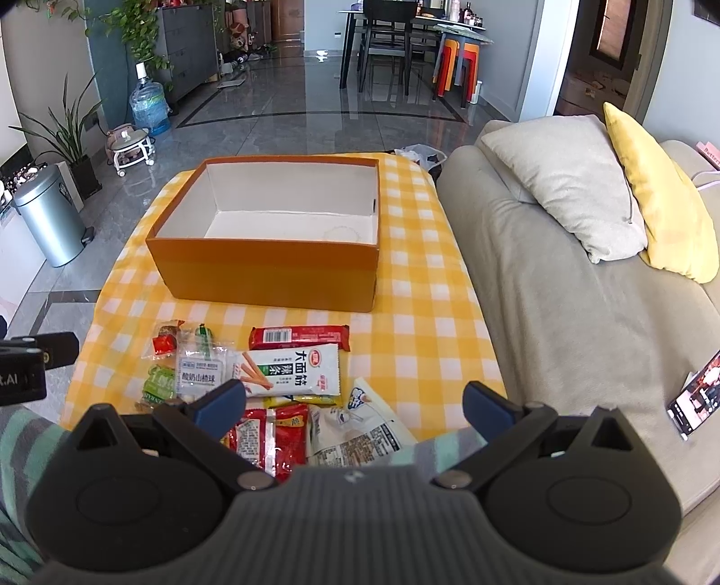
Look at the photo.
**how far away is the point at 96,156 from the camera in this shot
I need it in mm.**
1638 millimeters

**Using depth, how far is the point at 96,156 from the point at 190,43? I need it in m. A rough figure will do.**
1.39 meters

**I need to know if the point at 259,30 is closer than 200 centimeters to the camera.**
no

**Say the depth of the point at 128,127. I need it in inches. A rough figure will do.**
59 inches

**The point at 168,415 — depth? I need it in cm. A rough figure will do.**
8 centimeters

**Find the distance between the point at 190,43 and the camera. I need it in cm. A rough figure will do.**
204 centimeters

